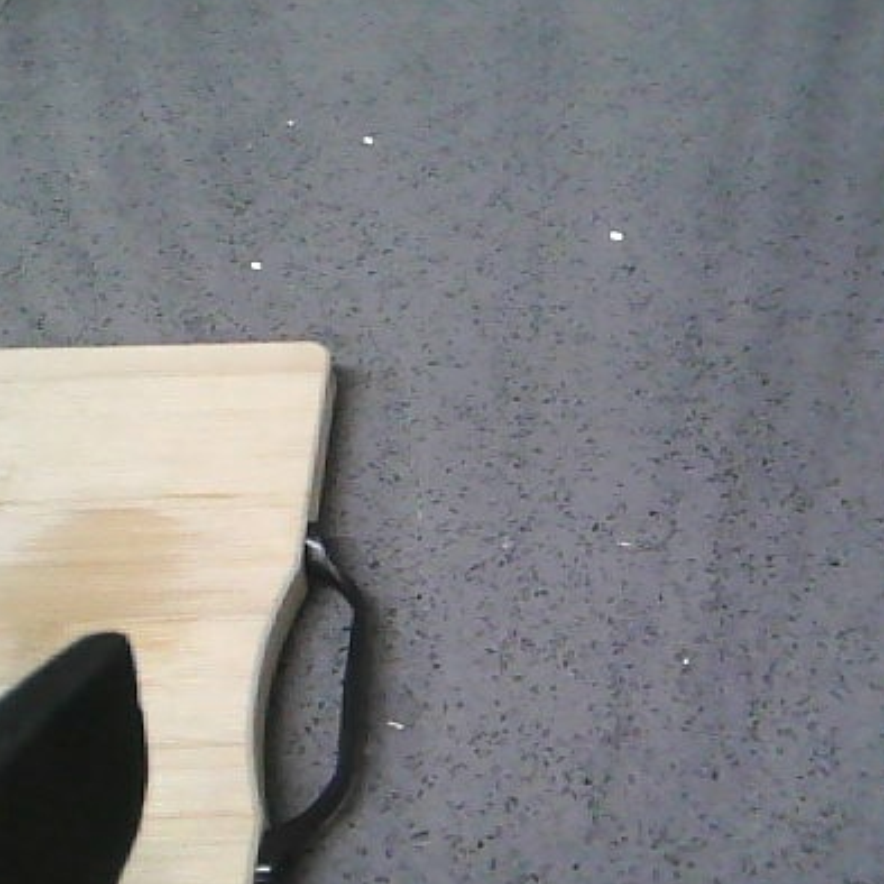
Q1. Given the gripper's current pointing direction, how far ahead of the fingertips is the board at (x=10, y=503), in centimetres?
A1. The board at (x=10, y=503): 22.2 centimetres.

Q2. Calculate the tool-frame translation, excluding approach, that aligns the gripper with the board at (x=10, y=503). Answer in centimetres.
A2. It's 16.2 centimetres left and 8.4 centimetres down.

